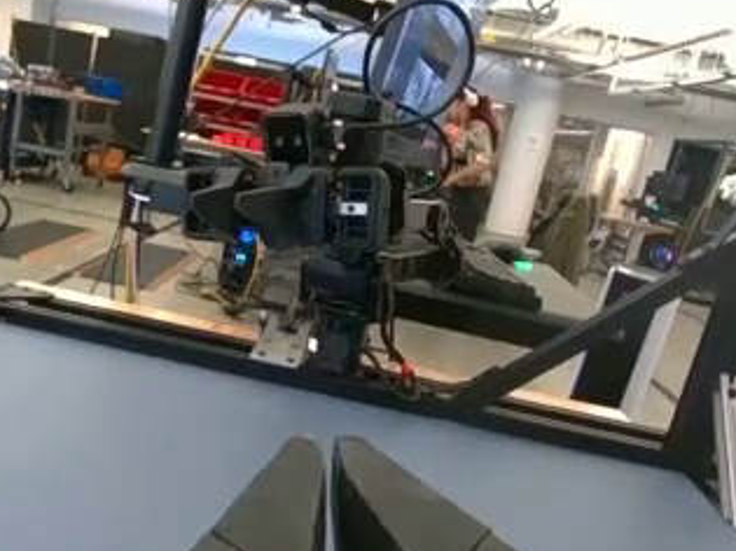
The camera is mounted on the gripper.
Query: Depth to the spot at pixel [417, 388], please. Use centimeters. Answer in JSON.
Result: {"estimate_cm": 76.7}
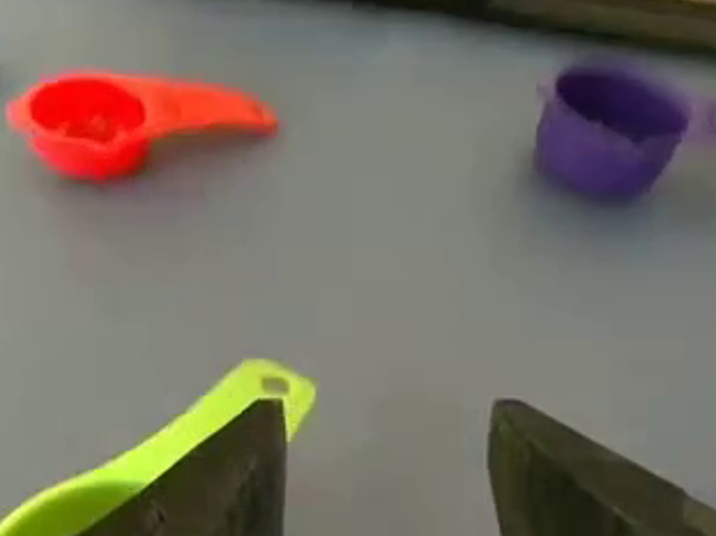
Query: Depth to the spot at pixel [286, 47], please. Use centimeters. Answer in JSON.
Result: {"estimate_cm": 47.0}
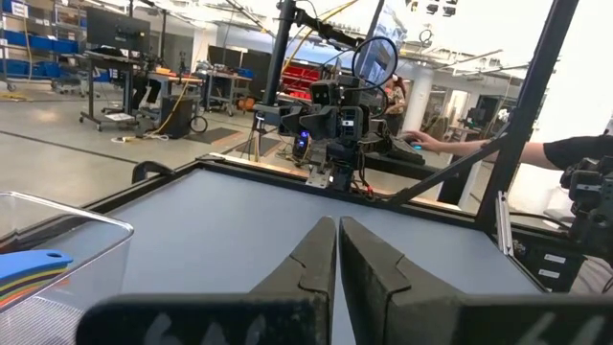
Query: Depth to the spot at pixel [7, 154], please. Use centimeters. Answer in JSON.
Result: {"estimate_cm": 265.8}
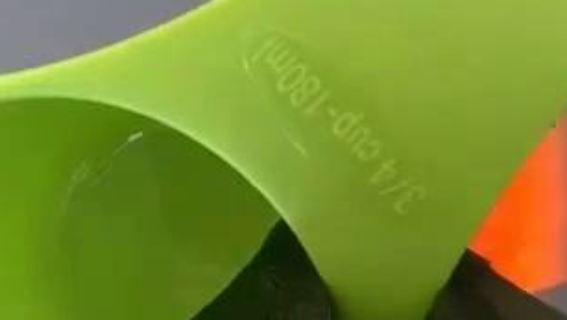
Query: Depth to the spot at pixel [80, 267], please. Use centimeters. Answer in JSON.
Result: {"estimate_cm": 12.6}
